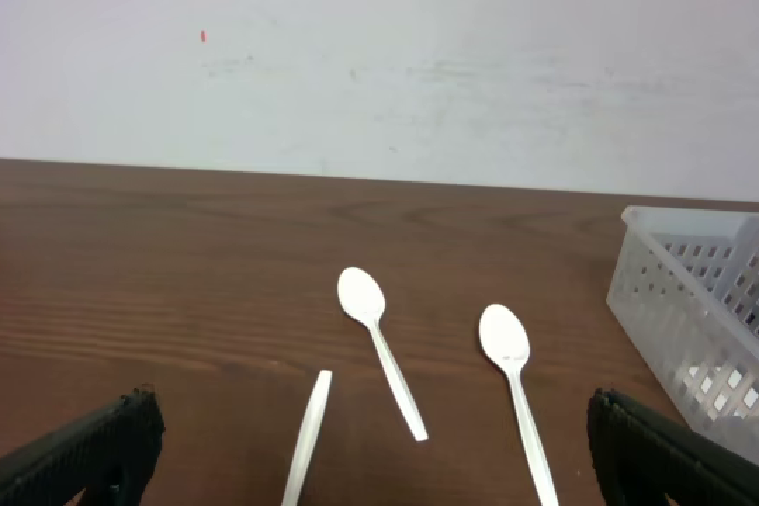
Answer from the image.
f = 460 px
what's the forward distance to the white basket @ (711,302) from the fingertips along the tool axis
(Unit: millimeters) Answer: About 161 mm
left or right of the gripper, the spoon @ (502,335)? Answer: Right
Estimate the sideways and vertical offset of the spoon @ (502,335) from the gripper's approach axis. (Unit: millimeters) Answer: Right by 103 mm, down by 141 mm
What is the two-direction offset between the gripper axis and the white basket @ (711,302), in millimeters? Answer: Right by 206 mm, down by 73 mm
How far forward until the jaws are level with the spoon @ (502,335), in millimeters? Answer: About 220 mm
